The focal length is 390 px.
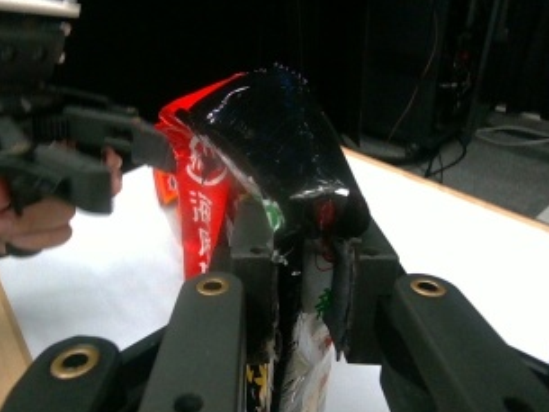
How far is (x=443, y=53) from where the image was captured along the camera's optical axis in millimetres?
1480

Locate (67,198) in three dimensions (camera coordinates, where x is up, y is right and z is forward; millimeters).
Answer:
(3, -96, 176)

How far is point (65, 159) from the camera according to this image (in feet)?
0.56

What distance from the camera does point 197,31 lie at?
4.320 feet

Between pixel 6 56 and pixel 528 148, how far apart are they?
2.05 meters

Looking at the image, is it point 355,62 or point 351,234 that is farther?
point 355,62

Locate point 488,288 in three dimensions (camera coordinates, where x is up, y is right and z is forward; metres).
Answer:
(-0.082, 0.211, 0.394)

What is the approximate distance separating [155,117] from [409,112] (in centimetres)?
102.4

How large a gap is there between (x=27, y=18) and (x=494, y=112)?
233.5 centimetres

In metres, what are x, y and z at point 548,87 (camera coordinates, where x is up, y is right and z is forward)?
(0.564, 1.297, 1.906)

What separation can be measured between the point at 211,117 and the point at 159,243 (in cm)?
40.5

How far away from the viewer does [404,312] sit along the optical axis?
7.0cm

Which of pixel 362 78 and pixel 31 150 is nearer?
pixel 31 150

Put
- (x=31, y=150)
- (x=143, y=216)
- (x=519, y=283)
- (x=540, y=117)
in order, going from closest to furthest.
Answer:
(x=31, y=150) < (x=519, y=283) < (x=143, y=216) < (x=540, y=117)

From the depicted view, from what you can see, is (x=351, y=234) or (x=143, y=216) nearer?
(x=351, y=234)

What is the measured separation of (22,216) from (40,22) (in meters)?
0.12

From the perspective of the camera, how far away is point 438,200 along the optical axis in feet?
1.70

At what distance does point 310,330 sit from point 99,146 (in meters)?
0.20

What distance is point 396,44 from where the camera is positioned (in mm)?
1442

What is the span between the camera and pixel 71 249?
1.611 ft

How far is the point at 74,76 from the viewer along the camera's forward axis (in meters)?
1.09

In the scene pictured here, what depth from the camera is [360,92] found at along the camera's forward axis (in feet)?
5.04

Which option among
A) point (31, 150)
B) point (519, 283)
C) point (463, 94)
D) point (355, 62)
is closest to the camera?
point (31, 150)
